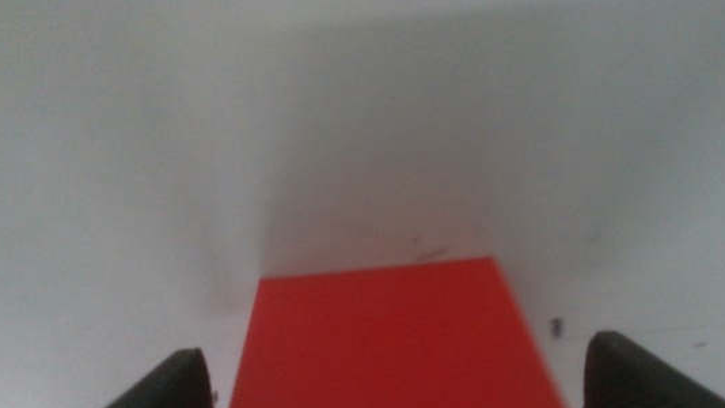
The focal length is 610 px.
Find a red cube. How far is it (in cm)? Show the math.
Location: (391, 362)
Edge pixels: (239, 367), (545, 367)
Size in pixels = 545 - 239 = 306 px
Real size ≈ 5.2 cm
Depth = focal length × real size / size in pixels = 610 × 5.2 / 306 = 10.4 cm
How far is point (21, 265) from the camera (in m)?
0.120
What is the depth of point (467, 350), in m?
0.108
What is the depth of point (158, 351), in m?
0.130
